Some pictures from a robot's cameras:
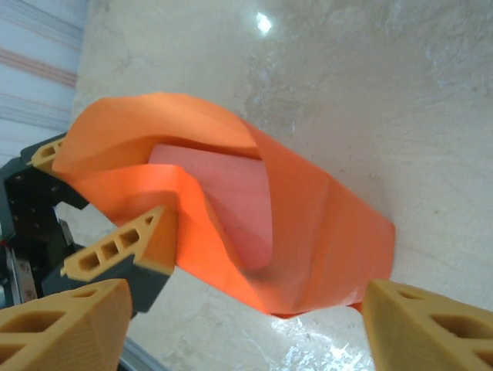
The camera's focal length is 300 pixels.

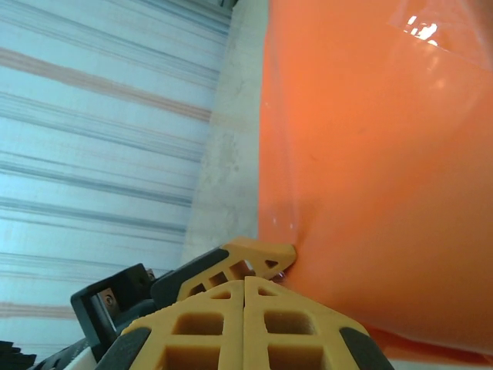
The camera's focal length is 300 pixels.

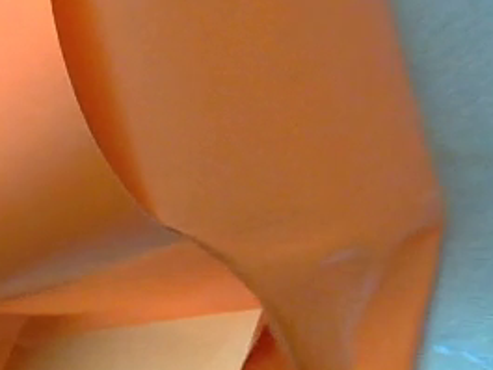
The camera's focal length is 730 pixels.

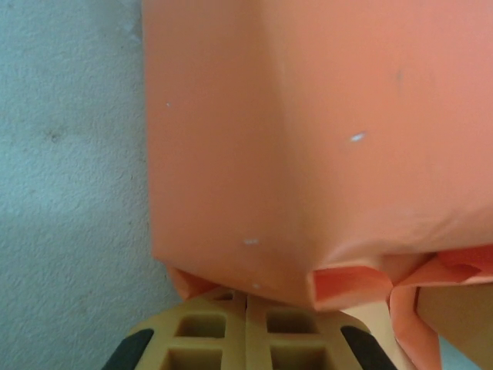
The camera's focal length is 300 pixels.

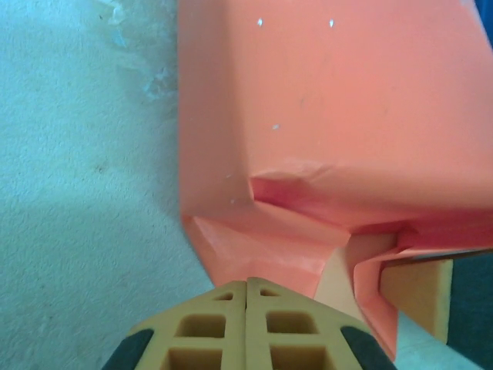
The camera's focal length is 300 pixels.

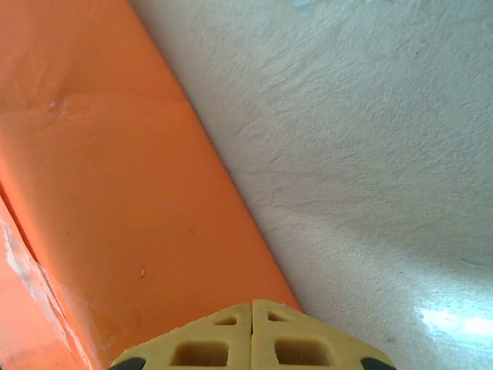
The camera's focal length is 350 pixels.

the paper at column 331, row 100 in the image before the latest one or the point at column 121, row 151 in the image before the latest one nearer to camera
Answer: the paper at column 331, row 100 in the image before the latest one
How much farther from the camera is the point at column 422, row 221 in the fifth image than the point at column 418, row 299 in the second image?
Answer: 0.043m
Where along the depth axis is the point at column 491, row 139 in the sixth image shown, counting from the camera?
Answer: 0.078m
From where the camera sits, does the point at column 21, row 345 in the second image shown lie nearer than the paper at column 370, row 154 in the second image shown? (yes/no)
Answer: no
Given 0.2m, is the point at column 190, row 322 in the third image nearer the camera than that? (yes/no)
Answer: yes
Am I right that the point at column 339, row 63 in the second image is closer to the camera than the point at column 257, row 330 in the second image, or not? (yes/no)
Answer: no
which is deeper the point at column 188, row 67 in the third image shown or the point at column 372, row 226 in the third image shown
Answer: the point at column 372, row 226 in the third image shown
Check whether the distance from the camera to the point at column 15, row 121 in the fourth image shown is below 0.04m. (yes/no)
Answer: no
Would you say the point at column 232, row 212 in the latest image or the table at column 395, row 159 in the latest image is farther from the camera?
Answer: the point at column 232, row 212 in the latest image
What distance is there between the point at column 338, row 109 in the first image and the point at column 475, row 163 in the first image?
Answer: 0.123m
